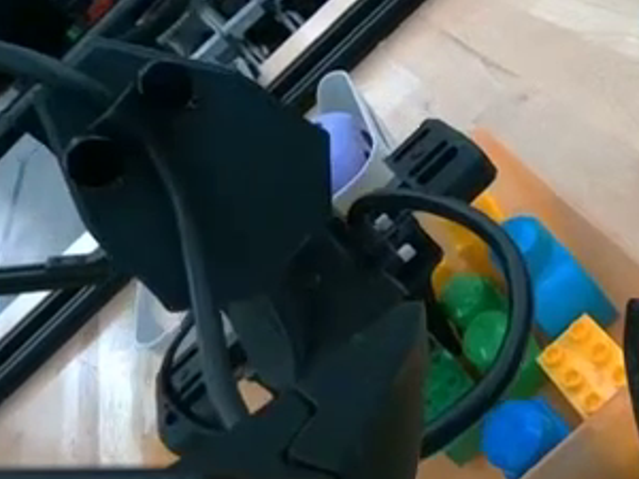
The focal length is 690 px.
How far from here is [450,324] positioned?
1.106 feet

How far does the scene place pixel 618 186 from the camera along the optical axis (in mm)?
354

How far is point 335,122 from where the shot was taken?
1.419 feet

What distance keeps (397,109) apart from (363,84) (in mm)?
80

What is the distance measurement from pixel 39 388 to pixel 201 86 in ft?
2.00

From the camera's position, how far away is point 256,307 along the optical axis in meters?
0.25

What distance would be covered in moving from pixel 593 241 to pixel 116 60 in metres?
0.21

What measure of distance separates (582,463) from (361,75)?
47.0 centimetres

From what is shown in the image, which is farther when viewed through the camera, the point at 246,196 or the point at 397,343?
the point at 246,196

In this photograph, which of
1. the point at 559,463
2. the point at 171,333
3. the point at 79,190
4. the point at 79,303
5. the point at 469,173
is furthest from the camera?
the point at 79,303

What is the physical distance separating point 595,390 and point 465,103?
0.29m

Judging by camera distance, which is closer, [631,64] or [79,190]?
[79,190]

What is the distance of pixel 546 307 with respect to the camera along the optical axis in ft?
1.00

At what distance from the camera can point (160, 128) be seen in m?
0.18

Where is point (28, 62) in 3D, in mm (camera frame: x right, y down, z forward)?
(-69, -43, 181)

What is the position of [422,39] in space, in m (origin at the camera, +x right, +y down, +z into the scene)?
(0.093, -0.181, 0.608)

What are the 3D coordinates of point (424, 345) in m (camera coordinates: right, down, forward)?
(0.015, 0.015, 0.098)

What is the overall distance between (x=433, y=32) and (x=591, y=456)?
1.467ft

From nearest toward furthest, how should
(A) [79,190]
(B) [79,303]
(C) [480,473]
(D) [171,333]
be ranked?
(A) [79,190], (C) [480,473], (D) [171,333], (B) [79,303]

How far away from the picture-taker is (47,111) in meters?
0.18

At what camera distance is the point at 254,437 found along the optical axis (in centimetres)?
6.6

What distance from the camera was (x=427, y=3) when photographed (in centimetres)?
64.5

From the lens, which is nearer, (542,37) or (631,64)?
(631,64)
